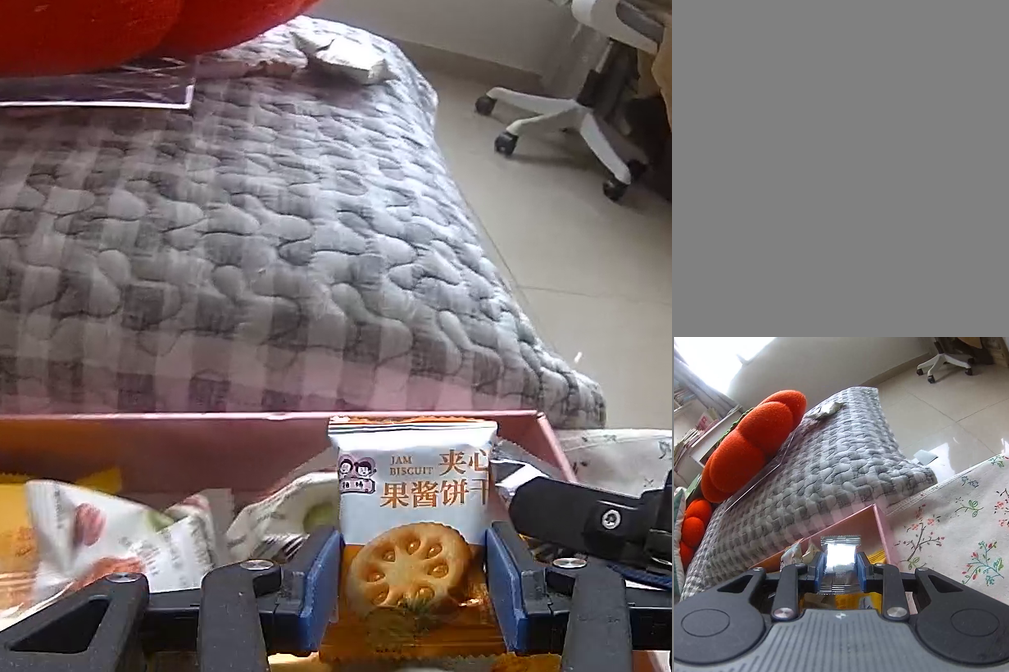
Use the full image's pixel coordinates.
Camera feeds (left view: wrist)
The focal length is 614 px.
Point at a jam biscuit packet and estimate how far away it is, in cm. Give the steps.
Pixel: (413, 521)
Edge pixels: (408, 419), (411, 658)
Size in the image = sqrt((411 - 408)**2 + (658 - 419)**2) = 239 px
Real size ~ 6.3 cm
Depth = focal length * real size / size in the image = 614 * 6.3 / 239 = 16.2 cm
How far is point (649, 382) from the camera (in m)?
1.019
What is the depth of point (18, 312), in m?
0.208
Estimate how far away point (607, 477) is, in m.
0.314
